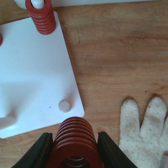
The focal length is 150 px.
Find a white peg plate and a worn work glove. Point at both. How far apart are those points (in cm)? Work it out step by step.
White peg plate: at (30, 77), depth ≈ 20.9 cm
Worn work glove: at (156, 139), depth ≈ 20.5 cm
Offset in the image plane ≈ 19.6 cm
Depth offset = 20.9 - 20.5 = 0.4 cm
Straight-line distance = √(offset in the image plane² + depth offset²) = √(19.6² + 0.4²) = 19.6 cm
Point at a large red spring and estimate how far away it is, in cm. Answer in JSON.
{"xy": [75, 153], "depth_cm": 7.4}
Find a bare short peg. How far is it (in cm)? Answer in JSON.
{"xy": [64, 106], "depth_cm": 14.7}
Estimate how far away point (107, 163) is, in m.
0.067
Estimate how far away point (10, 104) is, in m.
0.205
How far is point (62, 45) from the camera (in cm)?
21.4
